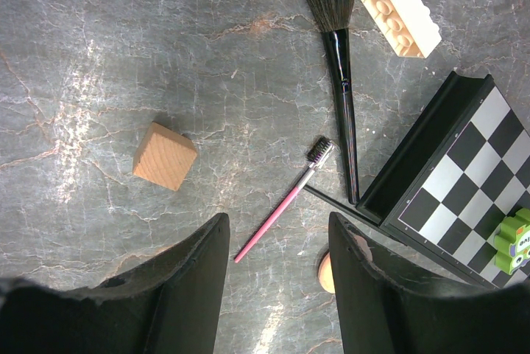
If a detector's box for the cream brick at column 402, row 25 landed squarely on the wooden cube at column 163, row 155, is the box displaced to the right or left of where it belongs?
Left
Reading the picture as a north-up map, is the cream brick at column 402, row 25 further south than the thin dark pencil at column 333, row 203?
No
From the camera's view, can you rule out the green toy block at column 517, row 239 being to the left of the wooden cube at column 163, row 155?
Yes
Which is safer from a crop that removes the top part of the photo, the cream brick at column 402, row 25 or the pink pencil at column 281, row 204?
The pink pencil
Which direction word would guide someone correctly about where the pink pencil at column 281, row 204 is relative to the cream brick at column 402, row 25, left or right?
Left
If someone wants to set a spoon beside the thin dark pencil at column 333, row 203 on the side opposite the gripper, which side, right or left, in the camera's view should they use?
Right
